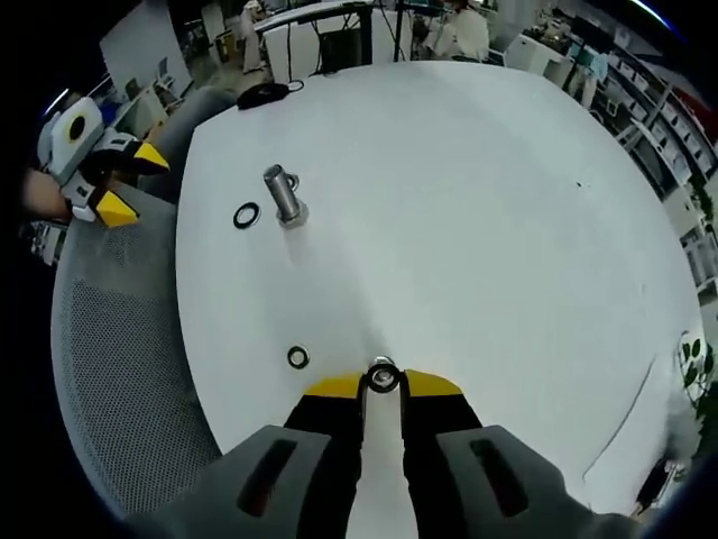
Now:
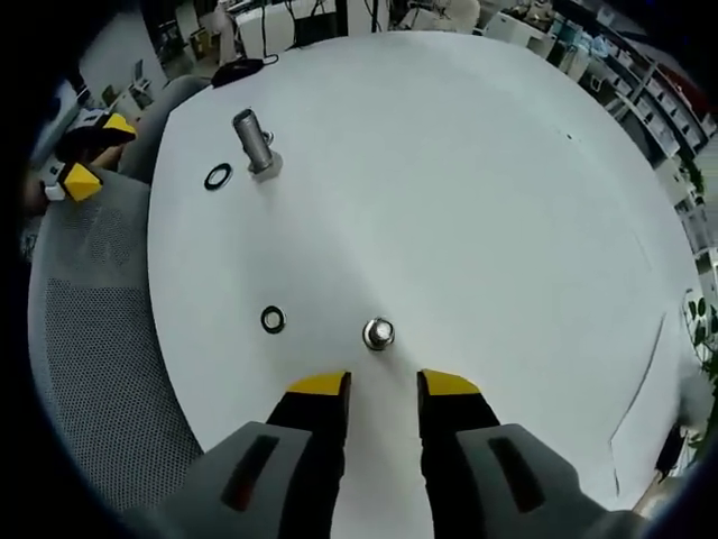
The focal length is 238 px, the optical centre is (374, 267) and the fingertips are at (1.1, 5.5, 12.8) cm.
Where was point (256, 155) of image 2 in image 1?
[284, 207]
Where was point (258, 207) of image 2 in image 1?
[285, 253]
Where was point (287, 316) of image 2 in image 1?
[310, 355]
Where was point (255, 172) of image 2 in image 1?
[283, 220]
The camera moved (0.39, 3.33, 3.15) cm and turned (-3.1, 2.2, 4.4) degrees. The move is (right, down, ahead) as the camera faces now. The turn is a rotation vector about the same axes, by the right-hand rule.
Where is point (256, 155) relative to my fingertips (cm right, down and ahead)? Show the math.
Same point in image 1: (284, 207)
Lens distortion: too large to triangulate
Estimated depth ≈ 16.7 cm
Right of the camera ≈ -10.0 cm
Down from the camera ≈ -9.5 cm
From the fingertips = (right, down, depth) − fingertips = (-10.0, -9.5, 16.7) − (1.1, 5.5, 12.8) = (-11.1, -15.0, 3.9) cm
If I closed now, would that point be between the fingertips? no
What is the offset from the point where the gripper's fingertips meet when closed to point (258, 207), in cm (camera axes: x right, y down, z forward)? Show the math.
Same point in image 1: (285, 253)
Lens distortion: too large to triangulate
Estimated depth ≈ 18.0 cm
Right of the camera ≈ -9.8 cm
Down from the camera ≈ -5.2 cm
From the fingertips = (right, down, depth) − fingertips = (-9.8, -5.2, 18.0) − (1.1, 5.5, 12.8) = (-10.9, -10.7, 5.2) cm
If I closed now, would that point be between the fingertips? no
